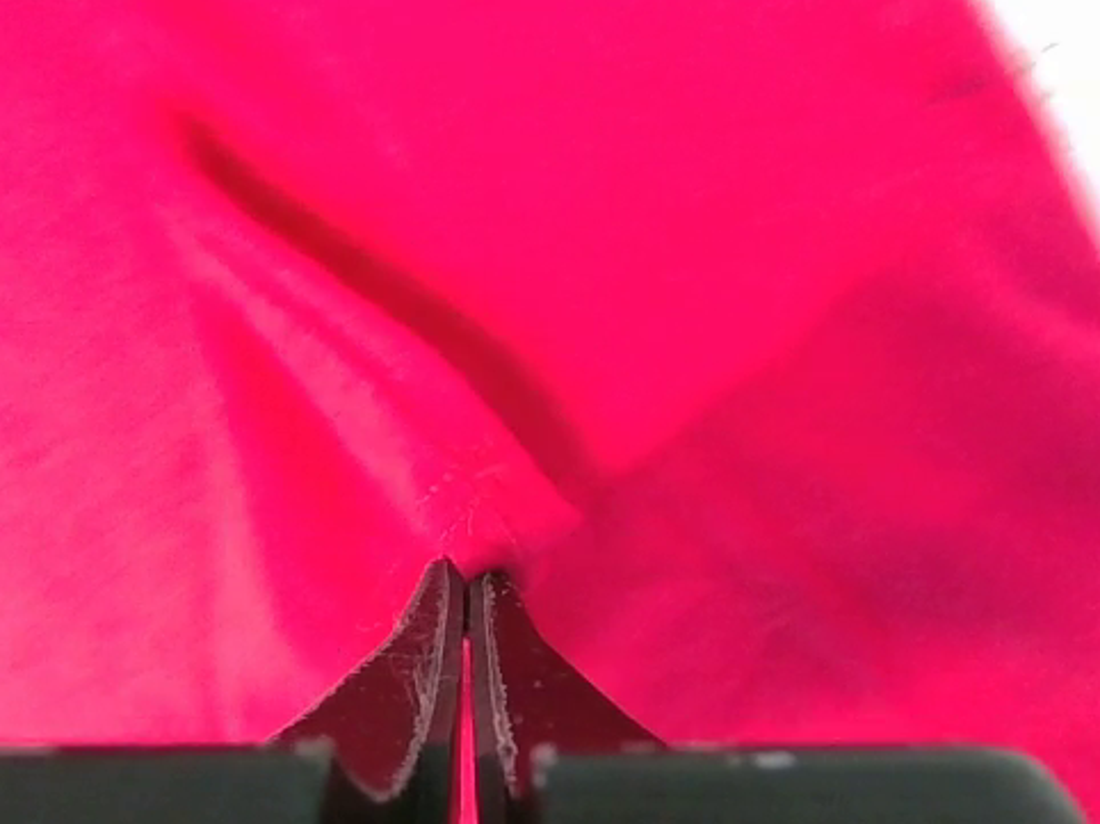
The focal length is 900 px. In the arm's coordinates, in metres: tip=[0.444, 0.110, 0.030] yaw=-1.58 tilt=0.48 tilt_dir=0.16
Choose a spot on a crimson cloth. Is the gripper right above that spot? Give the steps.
Crimson cloth: at (227, 270)
Going straight down, the gripper lands at: (473, 559)
Offset right in the picture ≈ -0.041 m
Offset up in the picture ≈ 0.050 m
Picture right, in the arm's axes = (cos(yaw), sin(yaw)) = (cos(-1.58), sin(-1.58)) = (-0.009, -1.000)
Picture up, in the arm's axes = (-sin(yaw), cos(yaw)) = (1.000, -0.009)
Move = offset right × picture right + offset up × picture up = -0.041 × (-0.009, -1.000) + 0.050 × (1.000, -0.009) = (0.050, 0.041) m
Goal = tip + move = (0.444, 0.110) + (0.050, 0.041) = (0.494, 0.151) m
Distance to move = √(0.050² + 0.041²) = 0.065 m
Lined up (within 0.02 m)? 0.065 ≥ 0.02, so no
